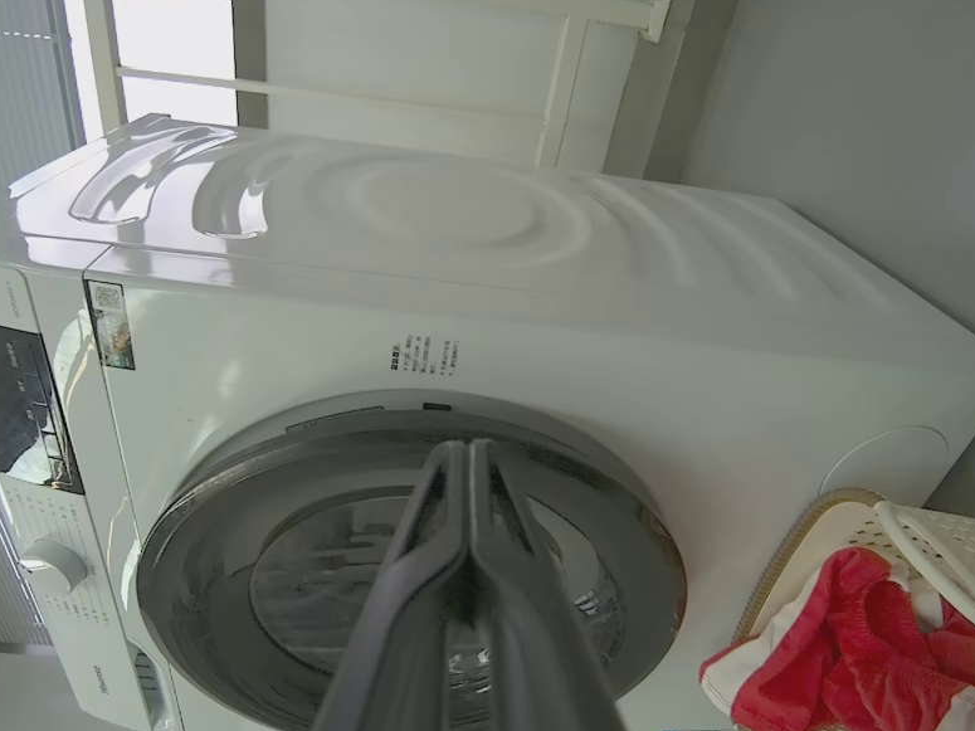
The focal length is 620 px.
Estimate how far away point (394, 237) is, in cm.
50.7
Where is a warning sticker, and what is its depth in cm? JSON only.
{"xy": [424, 352], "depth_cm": 42.6}
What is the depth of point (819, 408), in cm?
45.1
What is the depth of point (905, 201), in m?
0.603
